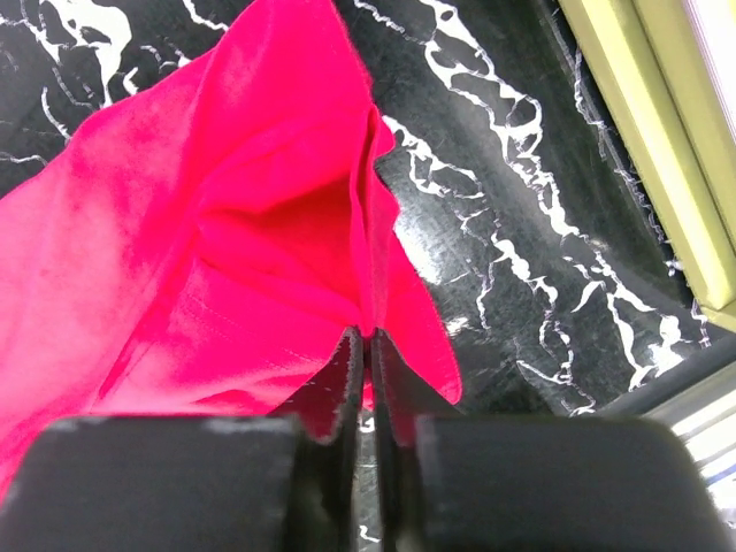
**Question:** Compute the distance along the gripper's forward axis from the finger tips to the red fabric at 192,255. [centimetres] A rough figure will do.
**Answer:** 7

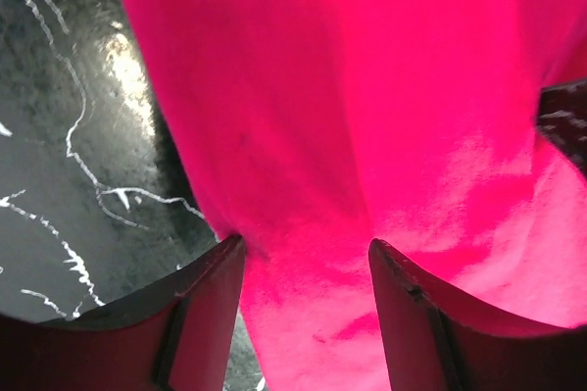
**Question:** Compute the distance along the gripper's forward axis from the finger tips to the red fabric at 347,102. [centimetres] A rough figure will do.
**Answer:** 2

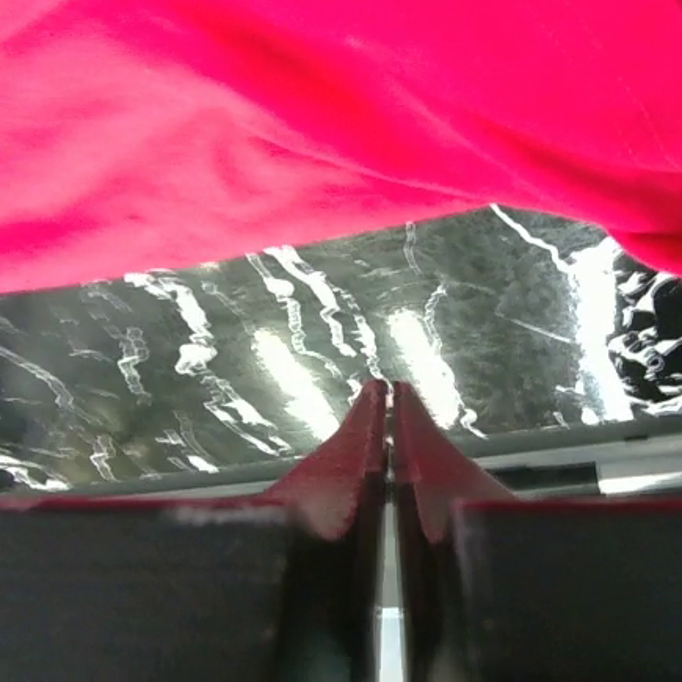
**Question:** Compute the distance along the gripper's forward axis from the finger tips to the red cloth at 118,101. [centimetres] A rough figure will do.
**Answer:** 7

